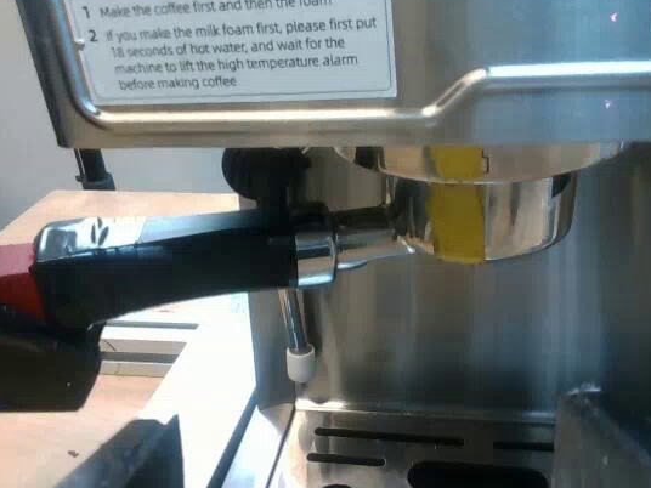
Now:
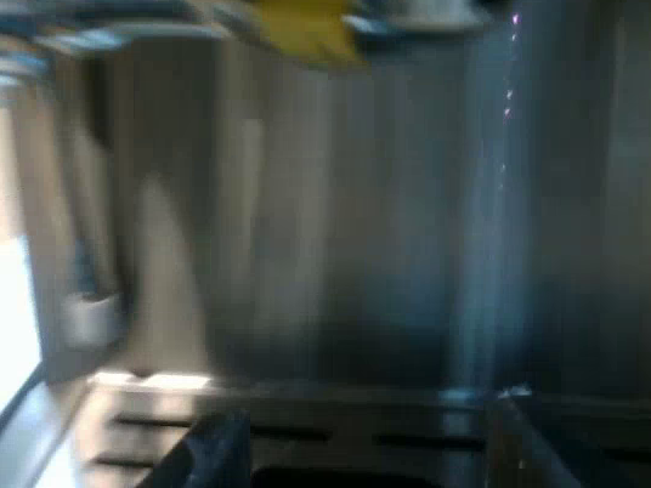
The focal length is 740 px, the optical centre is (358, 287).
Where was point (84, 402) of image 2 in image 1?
[293, 420]
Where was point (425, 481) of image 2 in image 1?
[531, 469]
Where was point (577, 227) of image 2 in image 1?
[628, 296]
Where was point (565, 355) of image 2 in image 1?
[625, 382]
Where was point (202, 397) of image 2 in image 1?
[370, 415]
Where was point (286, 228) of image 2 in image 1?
[430, 302]
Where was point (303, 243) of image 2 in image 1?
[441, 311]
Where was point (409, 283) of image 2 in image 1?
[514, 335]
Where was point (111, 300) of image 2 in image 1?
[314, 351]
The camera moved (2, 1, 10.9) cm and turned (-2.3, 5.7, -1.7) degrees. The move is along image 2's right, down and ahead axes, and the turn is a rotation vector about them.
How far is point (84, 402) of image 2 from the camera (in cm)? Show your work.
In image 1: (293, 420)
Lens distortion: small
With the camera's turn undone = (293, 420) rotated by (2.3, -5.7, 1.7) degrees = (215, 388)
Disparity in x = 215 - 84 = 131 px
Pixels from centre = 215 - 358 = -143 px
Depth = (focal length * move right - pixels from centre * move ahead) / disparity = (740 * 2 - (-143) * 10.9) / 131 = (1480 - (-1558.7)) / 131 = 3038.7 / 131 = 23.2 cm
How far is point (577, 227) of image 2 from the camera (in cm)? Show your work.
In image 1: (628, 296)
Lens distortion: small
With the camera's turn undone = (628, 296) rotated by (2.3, -5.7, 1.7) degrees = (547, 273)
Disparity in y = 273 - 227 = 46 px
Pixels from centre = 273 - 287 = -14 px
Depth = (focal length * move down - pixels from centre * move ahead) / disparity = (740 * 1 - (-14) * 10.9) / 46 = (740 - (-152.6)) / 46 = 892.6 / 46 = 19.4 cm
